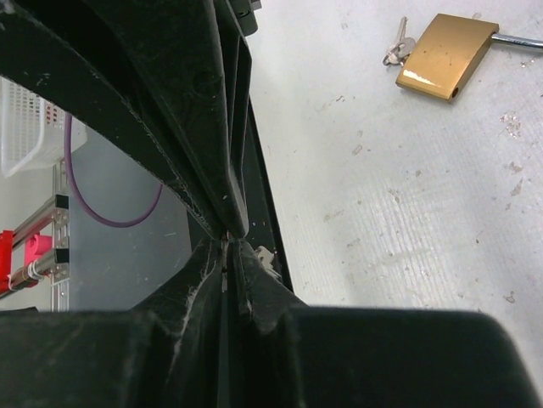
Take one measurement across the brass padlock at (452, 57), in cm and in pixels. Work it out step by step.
Real span ~ 5.4 cm
Endpoints: (420, 37), (474, 71)
Span in the image = sqrt((474 - 420)**2 + (71 - 37)**2) = 64 px
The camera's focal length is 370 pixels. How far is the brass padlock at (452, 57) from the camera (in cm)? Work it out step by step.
Distance = focal length * real span / span in the image = 370 * 5.4 / 64 = 31.2 cm
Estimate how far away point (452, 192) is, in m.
0.298
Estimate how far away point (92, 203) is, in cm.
72.0
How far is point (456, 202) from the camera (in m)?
0.296
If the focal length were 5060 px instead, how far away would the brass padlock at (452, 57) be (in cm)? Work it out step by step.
Distance = focal length * real span / span in the image = 5060 * 5.4 / 64 = 426.9 cm
